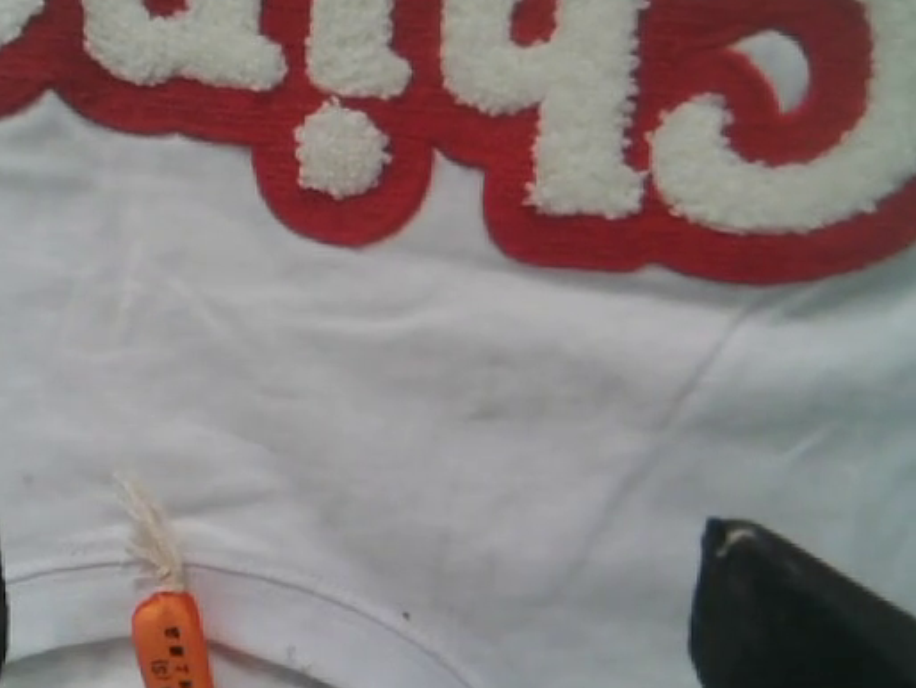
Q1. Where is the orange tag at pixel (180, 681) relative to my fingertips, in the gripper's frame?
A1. left: 3.8 cm, then down: 6.3 cm, then forward: 5.3 cm

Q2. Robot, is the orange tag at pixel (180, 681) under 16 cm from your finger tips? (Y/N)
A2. Y

